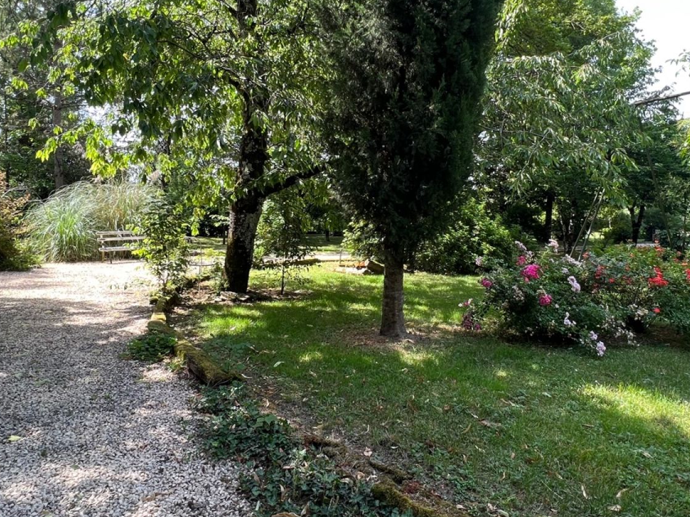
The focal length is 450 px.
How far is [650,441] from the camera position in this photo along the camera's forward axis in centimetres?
298

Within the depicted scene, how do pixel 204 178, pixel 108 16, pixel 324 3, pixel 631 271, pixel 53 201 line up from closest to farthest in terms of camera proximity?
pixel 108 16 < pixel 324 3 < pixel 631 271 < pixel 204 178 < pixel 53 201

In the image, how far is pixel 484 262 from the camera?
548 cm

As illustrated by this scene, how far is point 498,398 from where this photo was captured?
3.65m

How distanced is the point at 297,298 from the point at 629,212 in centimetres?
1754

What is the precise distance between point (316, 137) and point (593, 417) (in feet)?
11.6

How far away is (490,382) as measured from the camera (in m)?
3.95

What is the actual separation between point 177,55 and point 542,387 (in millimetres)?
4782

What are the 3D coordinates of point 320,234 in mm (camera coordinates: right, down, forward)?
(-523, -661, 10872)

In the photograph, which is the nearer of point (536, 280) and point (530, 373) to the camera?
point (530, 373)

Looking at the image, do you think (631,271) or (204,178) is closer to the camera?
(631,271)

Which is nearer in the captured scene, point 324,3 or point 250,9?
point 324,3

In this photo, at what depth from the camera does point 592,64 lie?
19.2 ft

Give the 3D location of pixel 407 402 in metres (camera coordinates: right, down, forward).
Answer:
(0.50, 1.06, 3.61)

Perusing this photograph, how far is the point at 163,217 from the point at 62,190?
847 centimetres

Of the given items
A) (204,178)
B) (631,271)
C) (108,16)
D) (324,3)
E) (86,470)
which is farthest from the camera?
(204,178)

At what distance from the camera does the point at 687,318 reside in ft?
16.5

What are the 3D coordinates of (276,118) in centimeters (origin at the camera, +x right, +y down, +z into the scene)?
(-76, -165, 512)

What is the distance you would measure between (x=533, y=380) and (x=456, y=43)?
3.20m

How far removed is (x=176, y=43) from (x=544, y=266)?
4.74m

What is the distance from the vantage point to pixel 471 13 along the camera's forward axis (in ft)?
13.4

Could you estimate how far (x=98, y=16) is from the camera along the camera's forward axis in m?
4.78

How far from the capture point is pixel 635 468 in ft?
8.83
